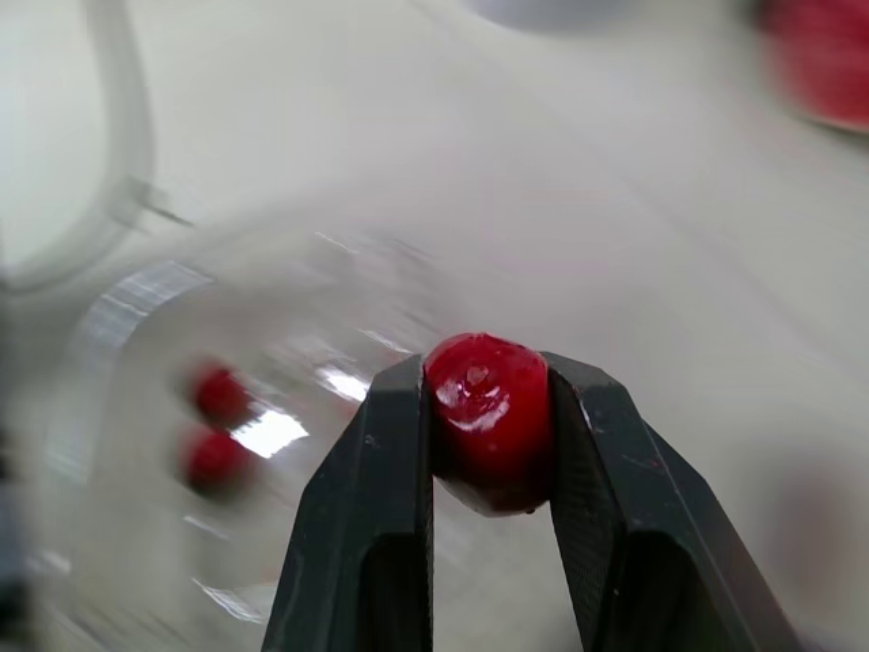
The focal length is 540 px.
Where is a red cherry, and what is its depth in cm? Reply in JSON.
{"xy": [493, 440], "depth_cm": 7.7}
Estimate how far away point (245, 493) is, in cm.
26.4
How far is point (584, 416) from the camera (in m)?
0.07
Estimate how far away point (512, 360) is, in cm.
8.2
